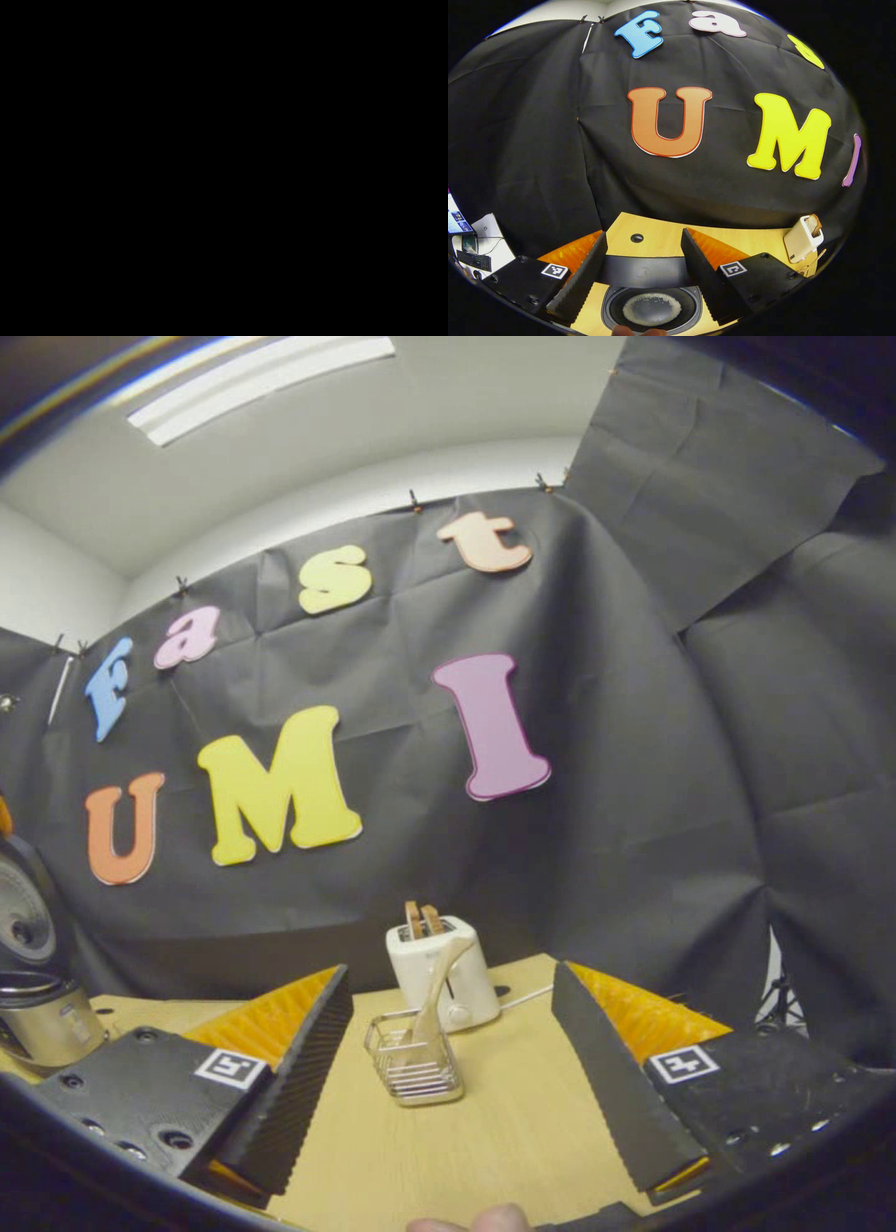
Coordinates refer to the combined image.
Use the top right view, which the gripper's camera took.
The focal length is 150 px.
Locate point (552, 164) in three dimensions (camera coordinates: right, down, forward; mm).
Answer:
(-524, -21, 511)

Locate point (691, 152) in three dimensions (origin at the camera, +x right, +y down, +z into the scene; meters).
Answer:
(0.066, -0.061, 0.505)

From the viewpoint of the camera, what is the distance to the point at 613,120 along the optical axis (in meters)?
0.554

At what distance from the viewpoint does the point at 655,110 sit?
1.658ft

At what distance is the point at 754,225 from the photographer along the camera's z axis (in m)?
0.562

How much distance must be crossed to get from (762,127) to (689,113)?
24.8 cm

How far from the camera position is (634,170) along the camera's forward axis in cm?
58.7

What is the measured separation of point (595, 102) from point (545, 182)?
477 millimetres

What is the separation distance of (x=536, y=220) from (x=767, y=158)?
1.038m

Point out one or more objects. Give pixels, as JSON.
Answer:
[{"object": "rice cooker", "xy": [652, 309]}, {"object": "toaster", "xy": [802, 237]}]

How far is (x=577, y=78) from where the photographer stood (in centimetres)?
49.1

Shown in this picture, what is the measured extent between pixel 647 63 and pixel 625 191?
0.656 meters

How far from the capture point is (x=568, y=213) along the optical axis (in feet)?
2.034

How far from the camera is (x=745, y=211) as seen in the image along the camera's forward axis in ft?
1.712

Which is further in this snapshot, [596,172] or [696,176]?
[596,172]

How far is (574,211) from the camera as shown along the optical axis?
0.648m

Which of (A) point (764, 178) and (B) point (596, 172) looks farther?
(B) point (596, 172)

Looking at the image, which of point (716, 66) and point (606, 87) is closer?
point (716, 66)
